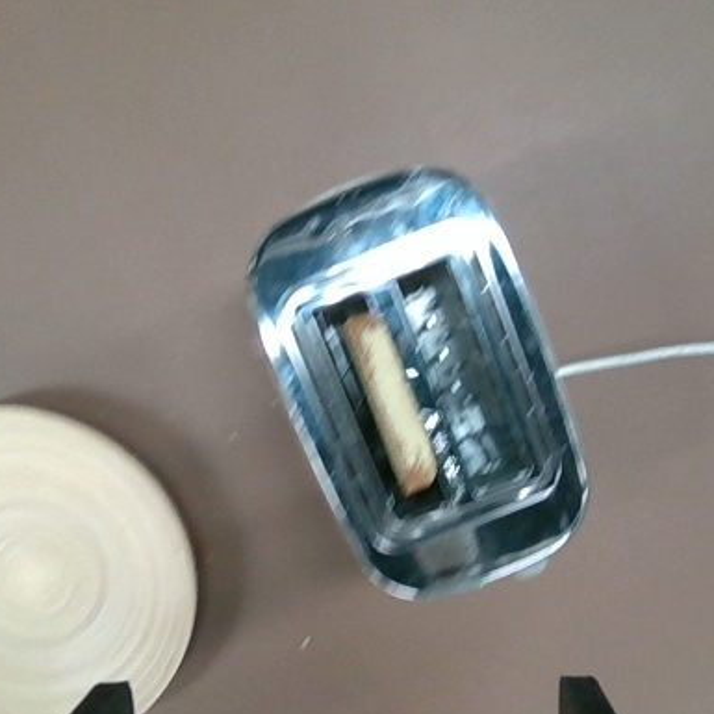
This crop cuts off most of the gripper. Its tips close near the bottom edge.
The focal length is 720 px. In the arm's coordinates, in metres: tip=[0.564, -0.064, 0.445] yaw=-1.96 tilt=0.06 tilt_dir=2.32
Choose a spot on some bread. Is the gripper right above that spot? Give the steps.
Bread: pixel (392, 401)
Spot straight below the gripper: (385, 453)
Gap right in the image ~ 0.005 m
Gap up in the image ~ 0.033 m
Image right, in the arm's axes = (cos(yaw), sin(yaw)) = (cos(-1.96), sin(-1.96)) = (-0.379, -0.925)
Image up, in the arm's axes = (-sin(yaw), cos(yaw)) = (0.925, -0.379)
Move = gap right * image right + gap up * image up = 0.005 * (-0.379, -0.925) + 0.033 * (0.925, -0.379) = (0.029, -0.017) m
New position = tip + move = (0.564, -0.064) + (0.029, -0.017) = (0.593, -0.081) m
Distance to move = sqrt(0.029**2 + (-0.017)**2) = 0.034 m
Lined up (within 0.02 m)? 0.034 >= 0.02, so no
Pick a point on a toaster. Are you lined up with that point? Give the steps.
Toaster: pixel (522, 494)
Spot straight below the gripper: (385, 453)
Gap right in the image ~ 0.082 m
Gap up in the image ~ -0.025 m
Image right, in the arm's axes = (cos(yaw), sin(yaw)) = (cos(-1.96), sin(-1.96)) = (-0.379, -0.925)
Image up, in the arm's axes = (-sin(yaw), cos(yaw)) = (0.925, -0.379)
Move = gap right * image right + gap up * image up = 0.082 * (-0.379, -0.925) + (-0.025) * (0.925, -0.379) = (-0.054, -0.066) m
New position = tip + move = (0.564, -0.064) + (-0.054, -0.066) = (0.510, -0.130) m
Distance to move = sqrt((-0.054)**2 + (-0.066)**2) = 0.085 m
Lined up (within 0.02 m)? 0.085 >= 0.02, so no
